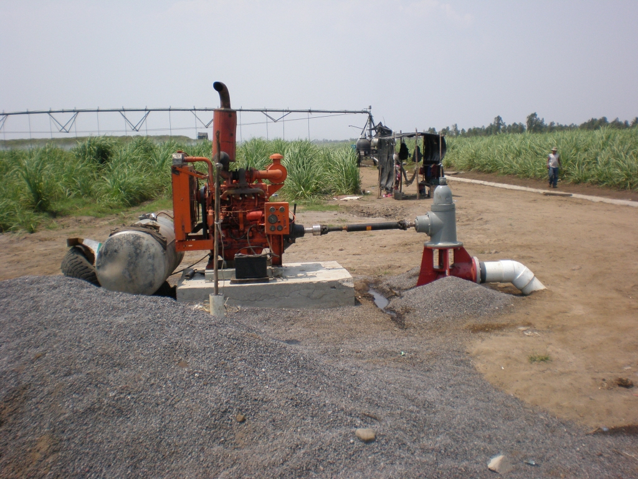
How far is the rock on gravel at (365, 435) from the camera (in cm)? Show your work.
Edges: (355, 435), (376, 435)
Physical size ~ 10.4 cm
Apparent size = 376 - 355 = 21 px
Focal length ~ 510 px
Depth = focal length * physical size / apparent size = 510 * 10.4 / 21 = 252.6 cm
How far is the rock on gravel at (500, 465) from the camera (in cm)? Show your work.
Edges: (489, 469), (508, 458)
Physical size ~ 10.8 cm
Apparent size = sqrt((508 - 489)**2 + (469 - 458)**2) = 22 px
Depth = focal length * physical size / apparent size = 510 * 10.8 / 22 = 250.4 cm
